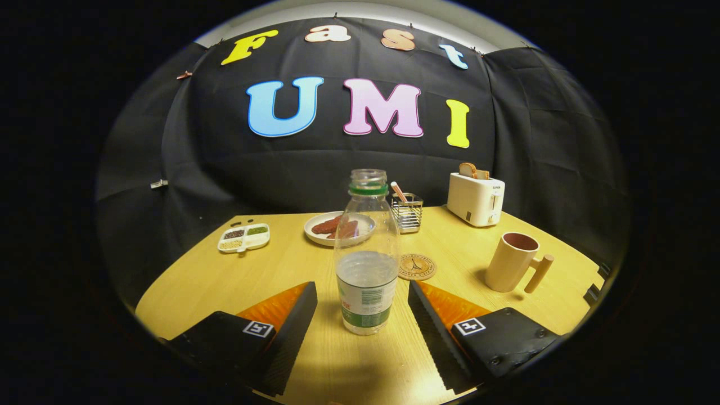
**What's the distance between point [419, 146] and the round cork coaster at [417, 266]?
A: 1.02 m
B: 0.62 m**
B: 0.62 m

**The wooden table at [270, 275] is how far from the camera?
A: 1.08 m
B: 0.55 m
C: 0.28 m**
C: 0.28 m

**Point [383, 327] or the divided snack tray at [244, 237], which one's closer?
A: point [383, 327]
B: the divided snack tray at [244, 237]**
A: point [383, 327]

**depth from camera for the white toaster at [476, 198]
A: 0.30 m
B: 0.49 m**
B: 0.49 m

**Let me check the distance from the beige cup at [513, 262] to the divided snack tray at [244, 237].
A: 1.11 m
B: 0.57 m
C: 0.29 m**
B: 0.57 m

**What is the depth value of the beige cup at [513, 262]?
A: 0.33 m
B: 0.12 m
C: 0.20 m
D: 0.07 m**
C: 0.20 m

